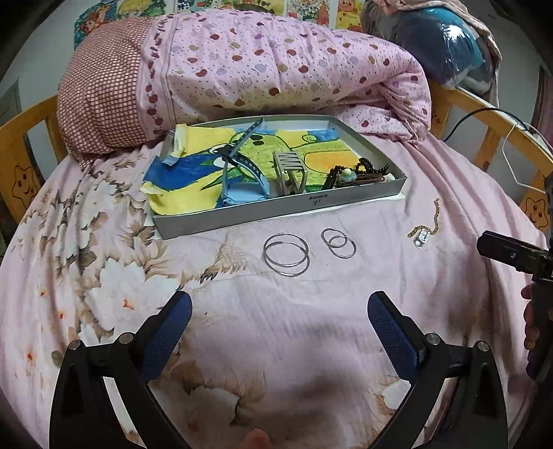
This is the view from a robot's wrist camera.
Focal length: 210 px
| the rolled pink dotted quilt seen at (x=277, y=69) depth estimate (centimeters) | 30 |
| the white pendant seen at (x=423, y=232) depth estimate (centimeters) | 24 |
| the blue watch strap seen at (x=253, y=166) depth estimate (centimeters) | 22 |
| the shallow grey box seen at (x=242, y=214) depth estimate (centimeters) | 22 |
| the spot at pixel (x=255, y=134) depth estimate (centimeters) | 39 |
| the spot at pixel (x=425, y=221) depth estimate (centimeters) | 25 |
